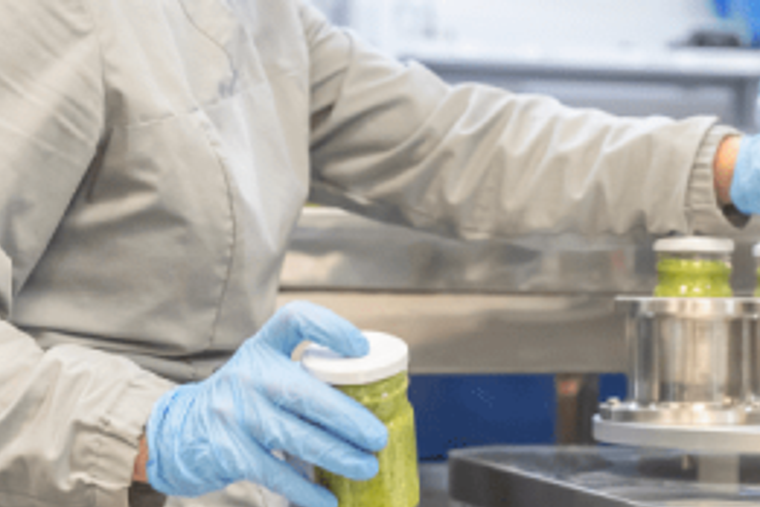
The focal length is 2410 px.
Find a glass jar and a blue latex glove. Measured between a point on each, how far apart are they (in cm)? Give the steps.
Glass jar: pixel (394, 415), depth ~ 151.5 cm
Blue latex glove: pixel (266, 418), depth ~ 158.8 cm
Difference in the image plane ~ 9.5 cm
Depth difference = 158.8 - 151.5 = 7.3 cm
Distance = sqrt(difference in the image plane**2 + depth difference**2) = sqrt(9.5**2 + 7.3**2) = 12.0 cm
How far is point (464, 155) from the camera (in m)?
2.128
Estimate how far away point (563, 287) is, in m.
2.224
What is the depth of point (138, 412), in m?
1.645
